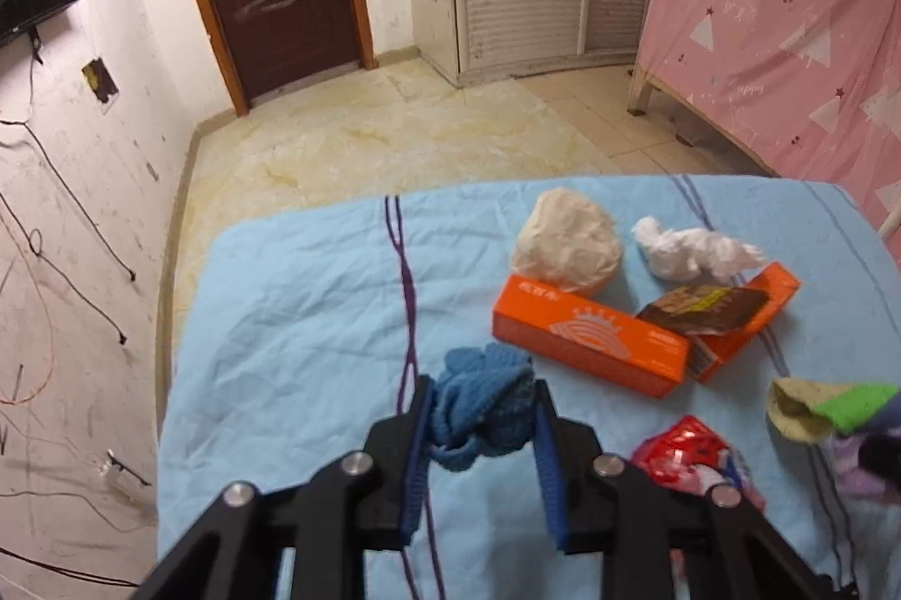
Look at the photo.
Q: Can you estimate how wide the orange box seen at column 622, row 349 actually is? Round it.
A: around 3 centimeters
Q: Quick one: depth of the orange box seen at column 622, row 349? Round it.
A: around 16 centimeters
